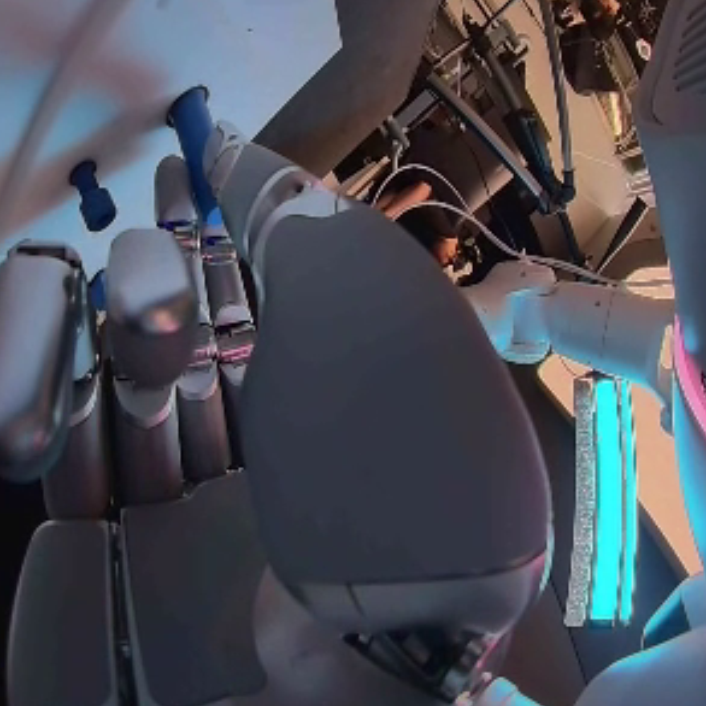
Q1. Taking depth into account, what's the distance between the point at (39, 6) and the point at (533, 314) (centimeters)?
A1. 53.7

Q2. Let me know the depth of the point at (27, 124). Report lengths in centimeters.
A2. 5.1

Q3. Could you estimate how far the point at (495, 283) is from the camera (centimeters)?
A3. 46.5

